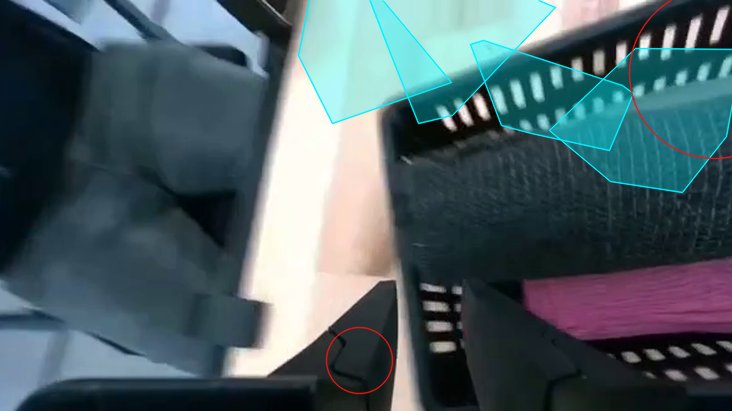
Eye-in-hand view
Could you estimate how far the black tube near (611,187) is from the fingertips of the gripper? 5.3 centimeters
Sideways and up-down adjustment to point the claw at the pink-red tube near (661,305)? 6.8 centimeters right, 0.5 centimeters down
